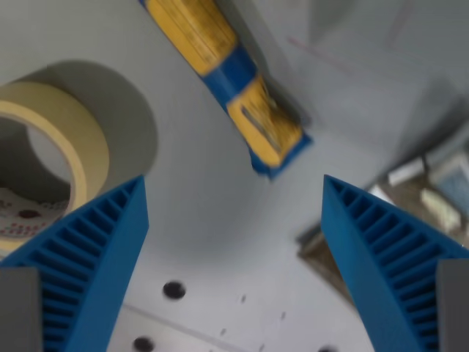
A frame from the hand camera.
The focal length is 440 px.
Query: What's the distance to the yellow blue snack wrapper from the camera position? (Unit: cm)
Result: 24.1 cm
